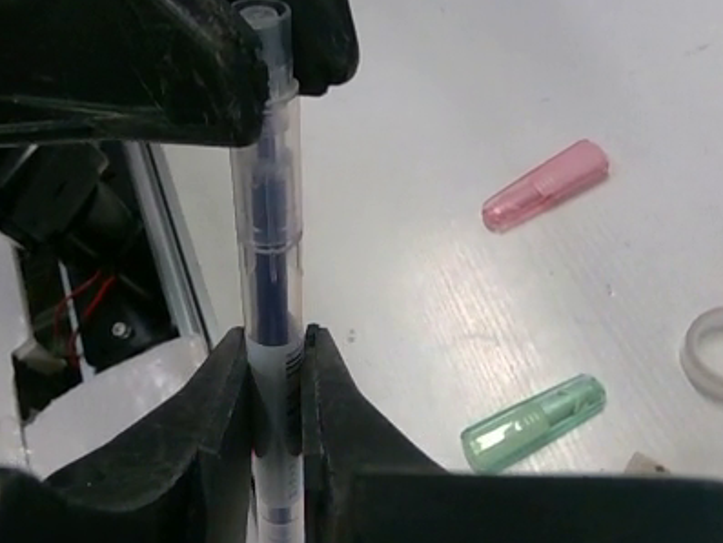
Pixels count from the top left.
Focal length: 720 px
Depth of point (126, 389) from the viewer? Measure in cm. No need to be exact. Tell me briefly.

48 cm from the camera.

Depth of point (179, 212) from the viewer? Measure in cm. No need to be exact. Tell me briefly.

53 cm from the camera.

Depth of point (529, 250) from the viewer? Measure in cm. No need to be exact. Tell me briefly.

46 cm from the camera.

